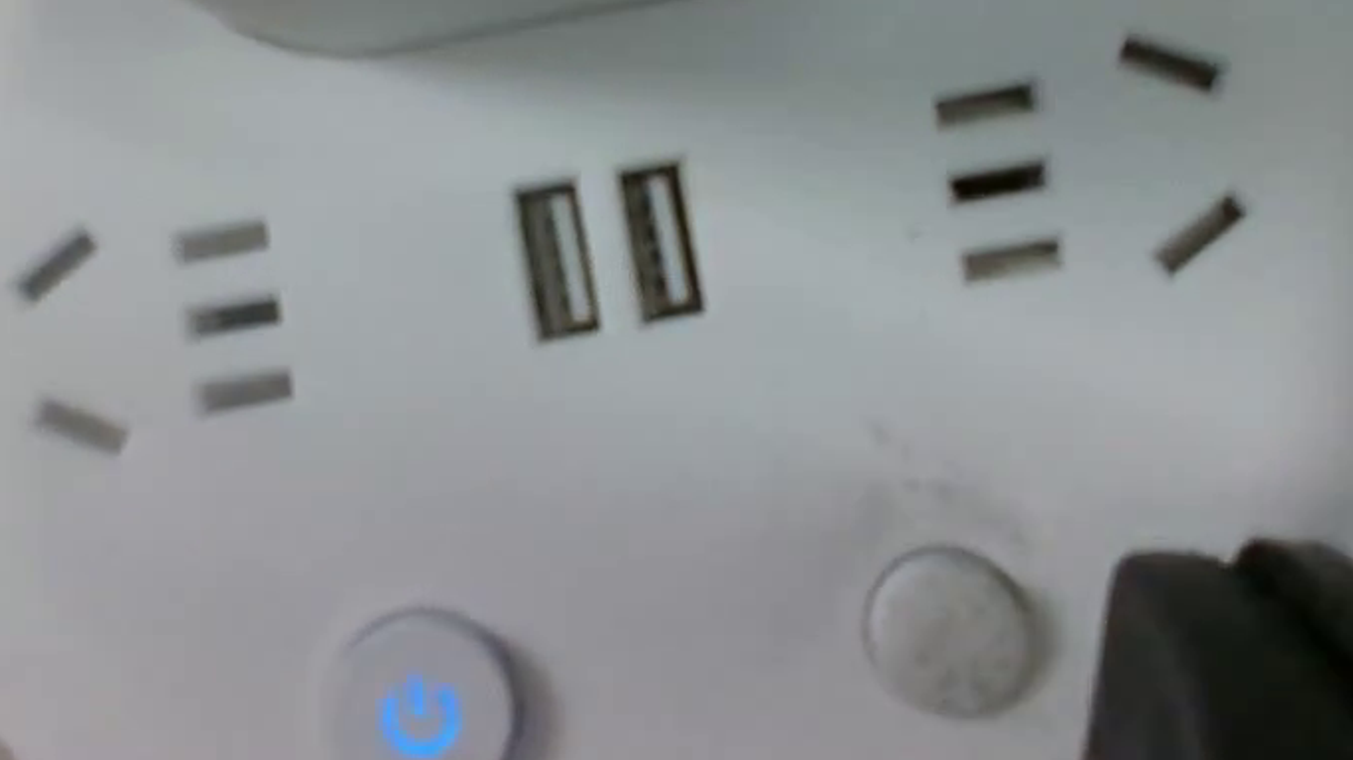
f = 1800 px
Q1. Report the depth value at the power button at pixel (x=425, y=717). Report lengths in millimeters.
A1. Around 143mm.

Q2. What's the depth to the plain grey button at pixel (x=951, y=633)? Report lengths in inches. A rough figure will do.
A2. That's 6in.

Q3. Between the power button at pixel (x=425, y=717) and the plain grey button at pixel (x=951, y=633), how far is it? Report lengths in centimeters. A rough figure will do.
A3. Looks like 4cm.

